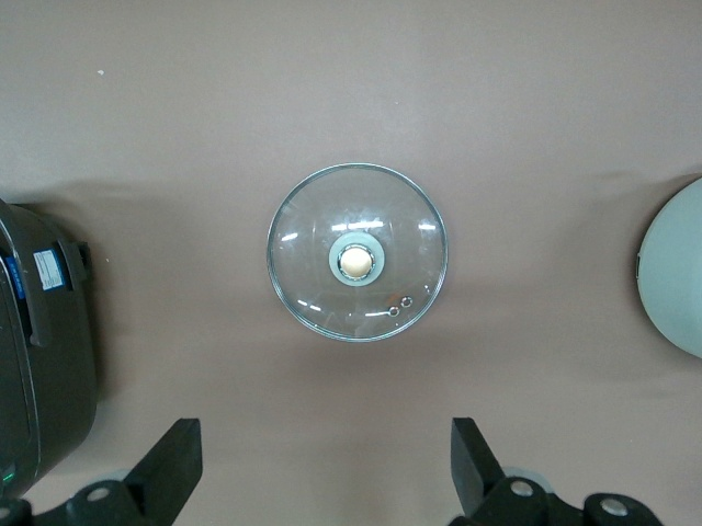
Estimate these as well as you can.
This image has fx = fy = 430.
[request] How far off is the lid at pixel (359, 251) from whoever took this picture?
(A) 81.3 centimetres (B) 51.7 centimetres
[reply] B
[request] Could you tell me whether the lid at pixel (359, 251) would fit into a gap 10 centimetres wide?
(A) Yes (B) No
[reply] B
